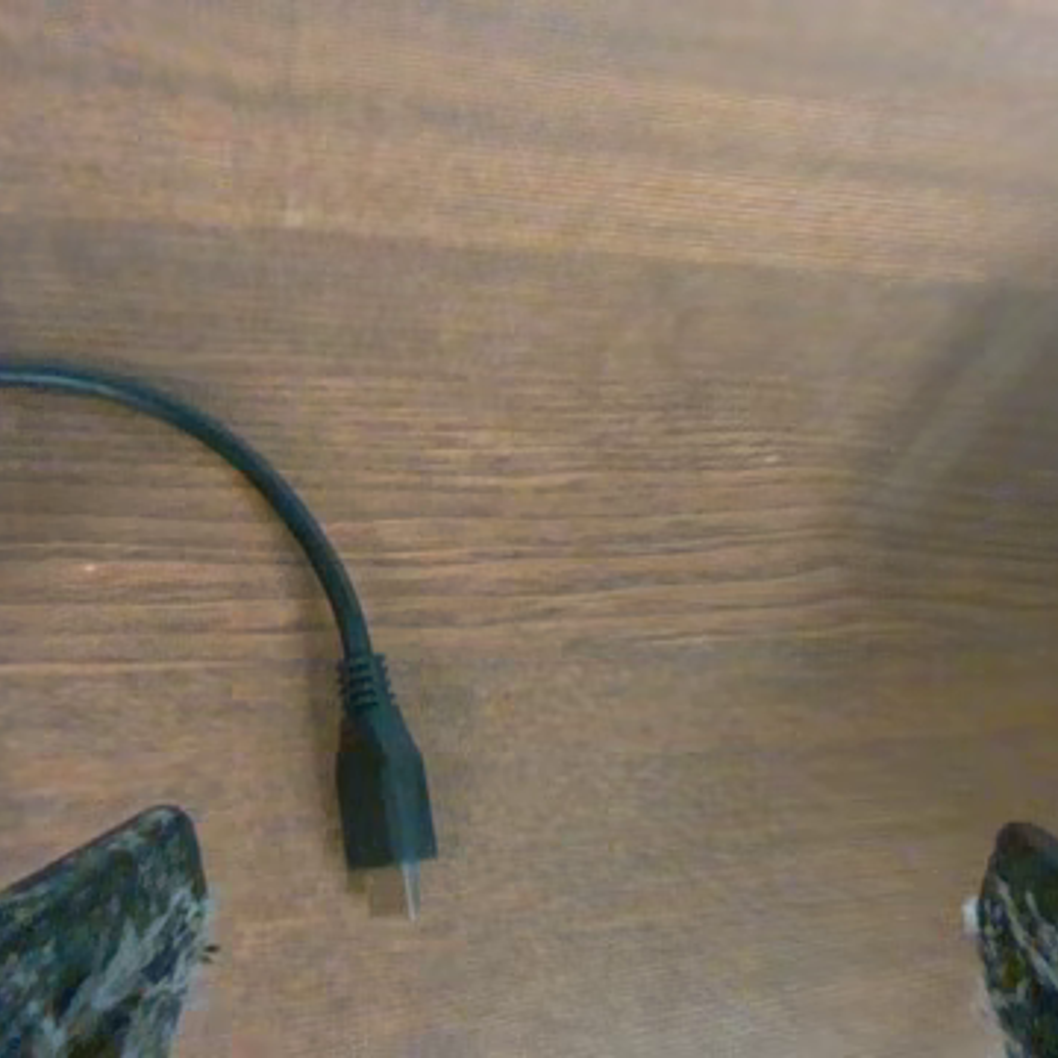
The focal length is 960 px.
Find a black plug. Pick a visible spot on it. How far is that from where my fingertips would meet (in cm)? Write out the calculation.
Where the fingertips would meet: at (601, 868), depth ~ 9.5 cm
Black plug: at (389, 839), depth ~ 19.5 cm
Forward = object depth - fingertip depth = 19.5 - 9.5 = 10.0 cm
Right of the fingertips ~ -4.4 cm
Down from the fingertips ~ 2.9 cm
Straight-line distance = sqrt(forward**2 + right**2 + down**2) = sqrt(10.0**2 + (-4.4)**2 + 2.9**2) = 11.3 cm
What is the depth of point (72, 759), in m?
0.188
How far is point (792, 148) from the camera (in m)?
0.288
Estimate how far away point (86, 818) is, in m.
0.186
